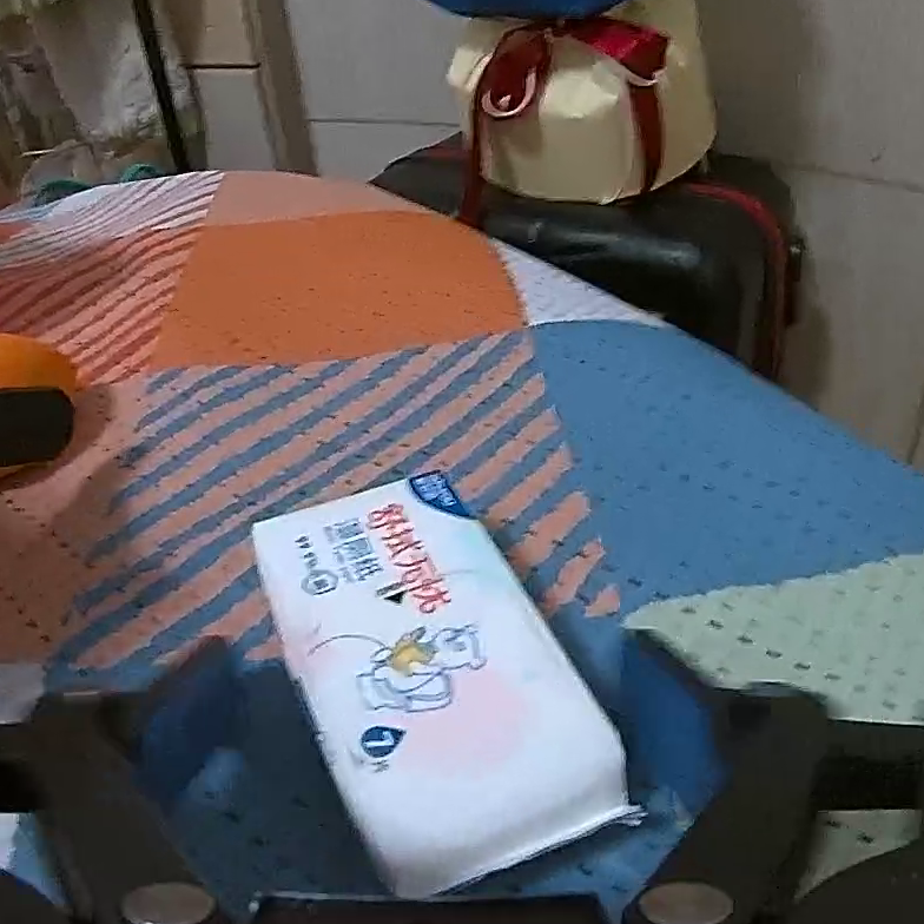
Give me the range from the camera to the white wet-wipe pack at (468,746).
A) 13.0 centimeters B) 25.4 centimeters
A)
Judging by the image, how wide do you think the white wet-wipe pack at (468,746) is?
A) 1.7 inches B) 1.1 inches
A)
